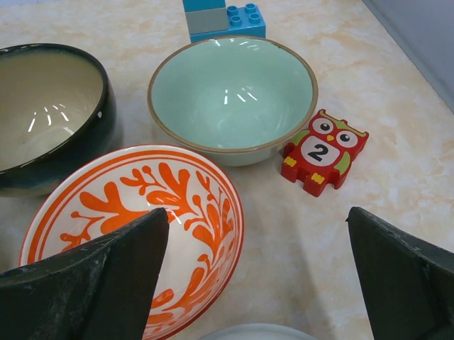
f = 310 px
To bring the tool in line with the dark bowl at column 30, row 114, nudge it left.
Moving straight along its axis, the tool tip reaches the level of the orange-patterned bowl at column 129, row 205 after 0.035 m.
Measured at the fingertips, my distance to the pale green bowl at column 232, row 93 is 0.139 m.
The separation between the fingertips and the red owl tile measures 0.114 m.
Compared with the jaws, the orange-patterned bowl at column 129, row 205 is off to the left.
